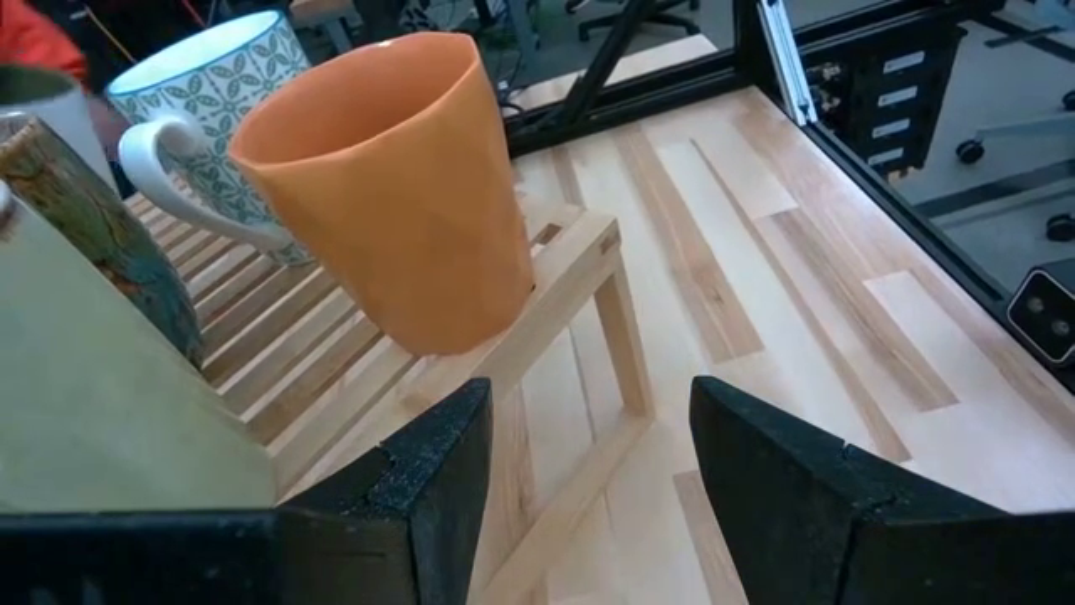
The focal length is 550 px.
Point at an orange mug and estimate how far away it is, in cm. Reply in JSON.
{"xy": [367, 150], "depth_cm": 15.1}
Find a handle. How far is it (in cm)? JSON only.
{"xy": [173, 128], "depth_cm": 21.2}
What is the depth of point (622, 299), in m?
0.288
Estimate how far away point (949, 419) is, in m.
0.320
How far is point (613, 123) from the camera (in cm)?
67.1
